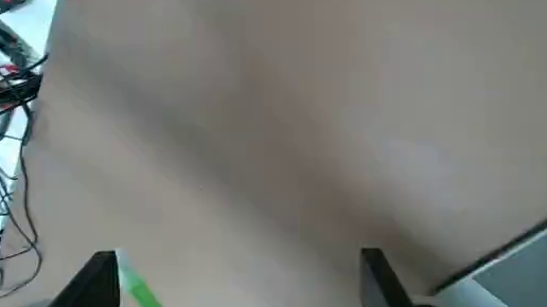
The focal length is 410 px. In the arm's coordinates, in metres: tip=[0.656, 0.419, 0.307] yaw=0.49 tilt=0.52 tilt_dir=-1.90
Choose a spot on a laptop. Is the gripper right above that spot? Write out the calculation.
Laptop: pixel (543, 277)
Where the gripper would land: (374, 37)
Gap right in the image ≈ 0.209 m
Gap up in the image ≈ -0.246 m
Image right, in the arm's axes = (cos(yaw), sin(yaw)) = (cos(0.49), sin(0.49)) = (0.882, 0.471)
Image up, in the arm's axes = (-sin(yaw), cos(yaw)) = (-0.471, 0.882)
Move = gap right × image right + gap up × image up = 0.209 × (0.882, 0.471) + (-0.246) × (-0.471, 0.882) = (0.300, -0.119) m
New position = tip + move = (0.656, 0.419) + (0.300, -0.119) = (0.956, 0.300) m
Distance to move = √(0.300² + (-0.119)²) = 0.323 m
Lined up (within 0.02 m)? 0.323 ≥ 0.02, so no
